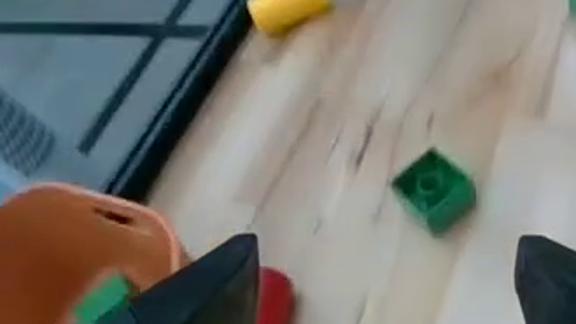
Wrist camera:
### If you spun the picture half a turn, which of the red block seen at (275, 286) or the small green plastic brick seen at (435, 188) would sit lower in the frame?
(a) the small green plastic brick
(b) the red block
(a)

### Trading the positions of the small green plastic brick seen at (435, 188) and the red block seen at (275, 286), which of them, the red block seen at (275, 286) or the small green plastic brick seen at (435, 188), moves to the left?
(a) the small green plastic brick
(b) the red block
(a)

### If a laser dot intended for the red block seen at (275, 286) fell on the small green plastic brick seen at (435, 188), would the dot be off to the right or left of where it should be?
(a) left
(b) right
(b)

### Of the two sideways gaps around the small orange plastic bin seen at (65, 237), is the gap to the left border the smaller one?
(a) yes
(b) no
(a)

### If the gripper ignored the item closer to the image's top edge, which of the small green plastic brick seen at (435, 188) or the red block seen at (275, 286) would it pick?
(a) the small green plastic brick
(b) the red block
(b)

